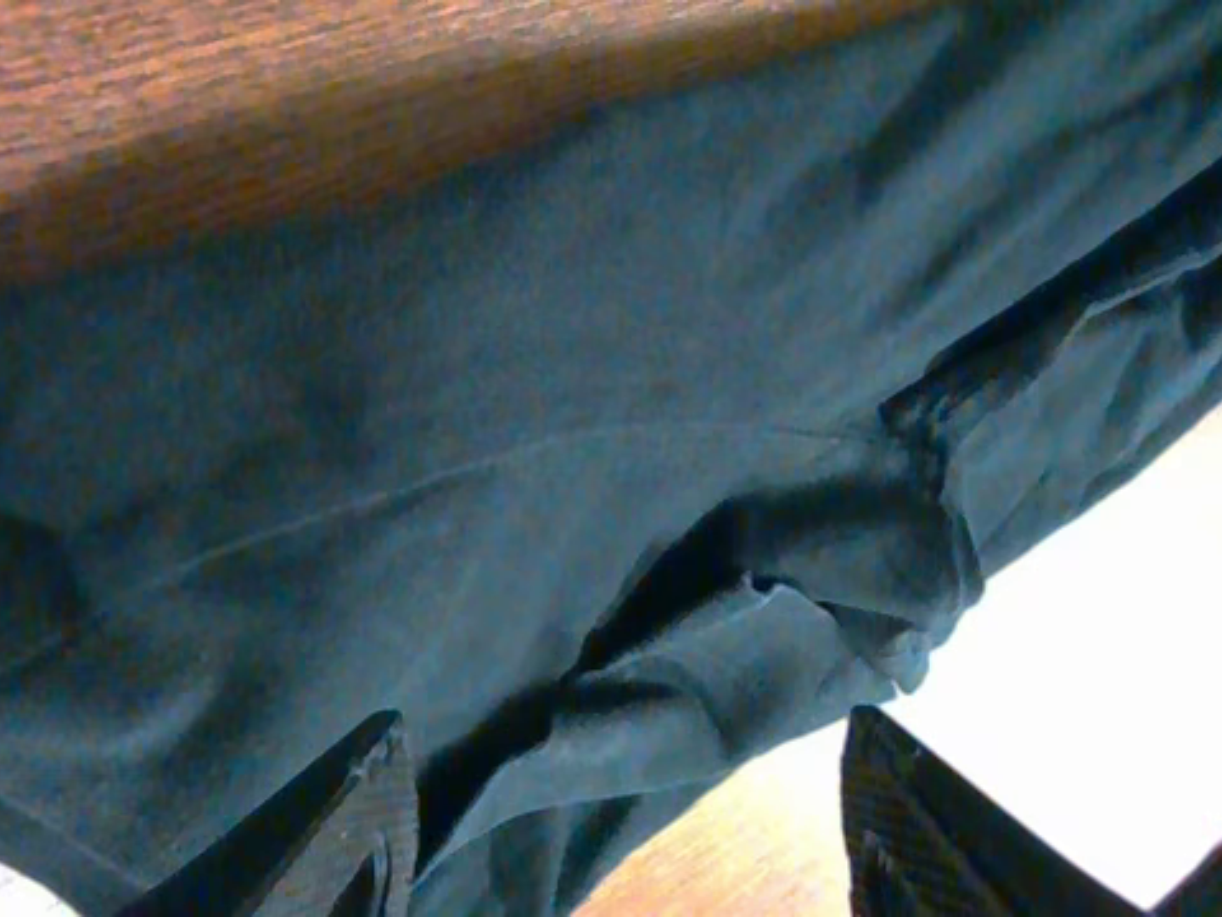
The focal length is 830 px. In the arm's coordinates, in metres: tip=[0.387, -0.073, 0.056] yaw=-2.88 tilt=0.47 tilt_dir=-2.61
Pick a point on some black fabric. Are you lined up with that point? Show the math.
Black fabric: at (556, 459)
Going straight down, the gripper lands at: (480, 551)
Error right in the image ≈ 0.014 m
Error up in the image ≈ 0.015 m
Image right, in the arm's axes = (cos(yaw), sin(yaw)) = (cos(-2.88), sin(-2.88)) = (-0.966, -0.259)
Image up, in the arm's axes = (-sin(yaw), cos(yaw)) = (0.259, -0.966)
Move = error right × image right + error up × image up = 0.014 × (-0.966, -0.259) + 0.015 × (0.259, -0.966) = (-0.010, -0.018) m
Goal = tip + move = (0.387, -0.073) + (-0.010, -0.018) = (0.377, -0.091) m
Length of the move = √((-0.010)² + (-0.018)²) = 0.021 m
Lined up (within 0.02 m)? 0.021 ≥ 0.02, so no
